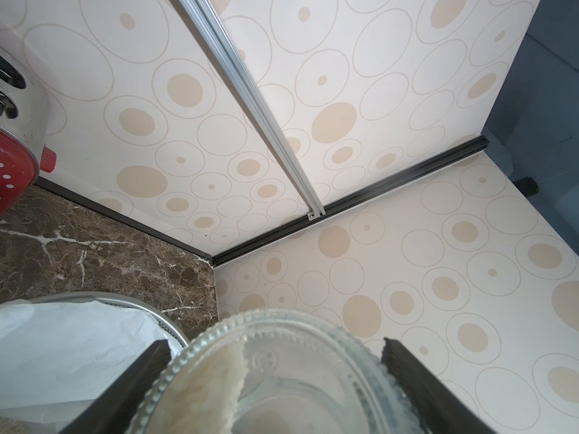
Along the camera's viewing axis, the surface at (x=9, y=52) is 30.6 cm out.
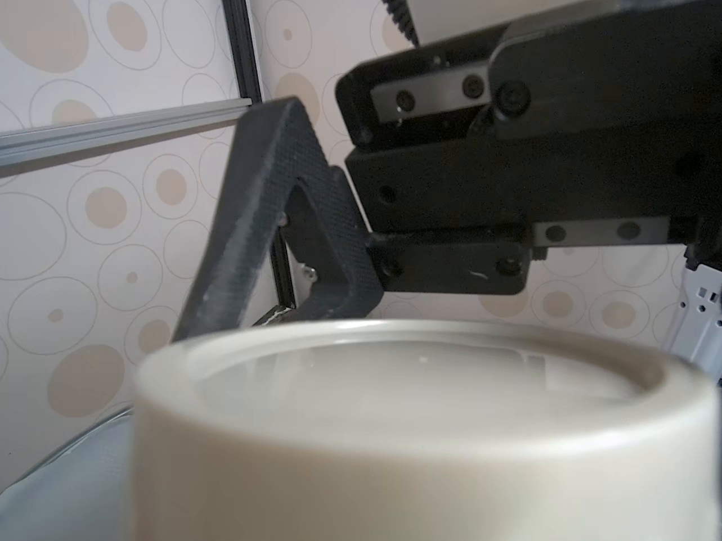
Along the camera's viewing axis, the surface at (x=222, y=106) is 76.2 cm out.
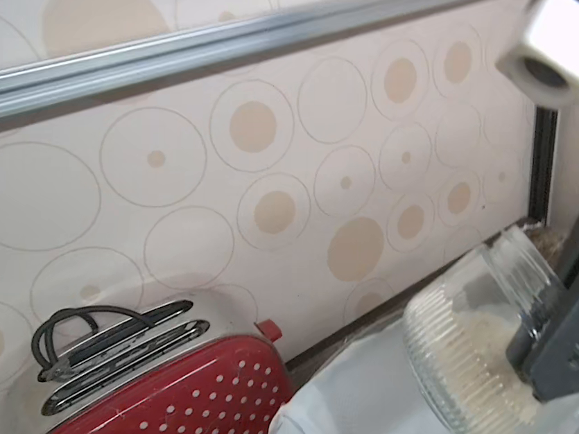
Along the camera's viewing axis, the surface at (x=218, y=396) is 48.8 cm out.
